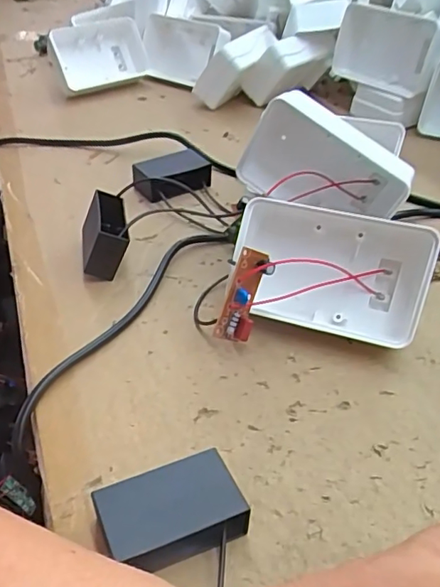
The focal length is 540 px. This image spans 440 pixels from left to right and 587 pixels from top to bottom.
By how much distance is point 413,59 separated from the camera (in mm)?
465

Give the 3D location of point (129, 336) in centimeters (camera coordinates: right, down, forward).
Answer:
(-4.6, 2.2, 27.0)

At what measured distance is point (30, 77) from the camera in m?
0.60

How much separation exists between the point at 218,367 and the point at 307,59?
1.167ft

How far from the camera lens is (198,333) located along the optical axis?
0.27 meters

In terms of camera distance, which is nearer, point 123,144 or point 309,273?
point 309,273

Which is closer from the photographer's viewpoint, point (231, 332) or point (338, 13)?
point (231, 332)

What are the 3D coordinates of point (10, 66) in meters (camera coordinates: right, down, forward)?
(-0.242, -0.259, 0.630)

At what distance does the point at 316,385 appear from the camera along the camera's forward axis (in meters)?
0.25

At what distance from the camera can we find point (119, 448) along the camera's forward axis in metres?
0.21

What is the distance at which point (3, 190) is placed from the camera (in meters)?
0.39

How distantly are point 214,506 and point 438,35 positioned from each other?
40.7 centimetres

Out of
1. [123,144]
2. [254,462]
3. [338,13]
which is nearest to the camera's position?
[254,462]

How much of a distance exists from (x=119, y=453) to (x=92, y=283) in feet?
0.39

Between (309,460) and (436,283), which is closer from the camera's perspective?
(309,460)

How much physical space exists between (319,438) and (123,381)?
9.1cm

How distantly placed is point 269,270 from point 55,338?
0.11m

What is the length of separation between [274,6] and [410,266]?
386mm

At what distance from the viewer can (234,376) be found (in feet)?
0.82

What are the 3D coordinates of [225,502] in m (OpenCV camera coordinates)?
(0.002, 0.071, 0.178)

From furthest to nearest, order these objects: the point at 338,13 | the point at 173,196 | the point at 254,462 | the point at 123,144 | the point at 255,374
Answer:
1. the point at 338,13
2. the point at 123,144
3. the point at 173,196
4. the point at 255,374
5. the point at 254,462

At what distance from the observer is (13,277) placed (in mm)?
311

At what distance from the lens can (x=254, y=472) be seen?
0.683 feet
